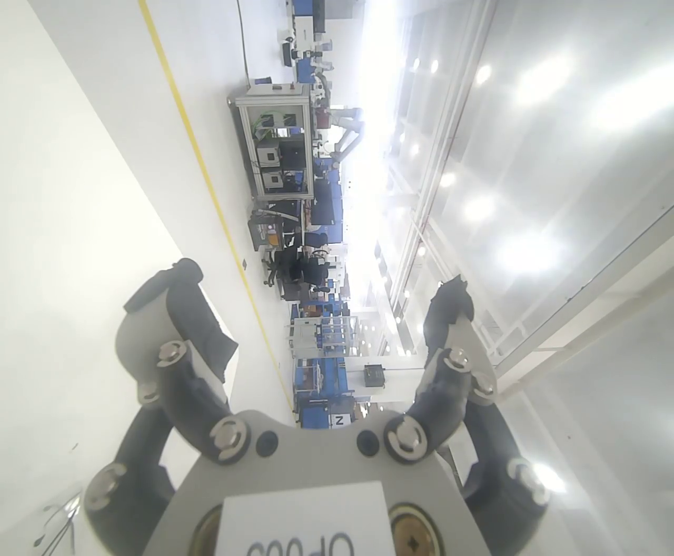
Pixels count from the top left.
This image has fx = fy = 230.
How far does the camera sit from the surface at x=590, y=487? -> 3.51 meters
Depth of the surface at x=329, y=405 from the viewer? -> 6.13 meters
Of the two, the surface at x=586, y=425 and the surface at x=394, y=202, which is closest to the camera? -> the surface at x=586, y=425
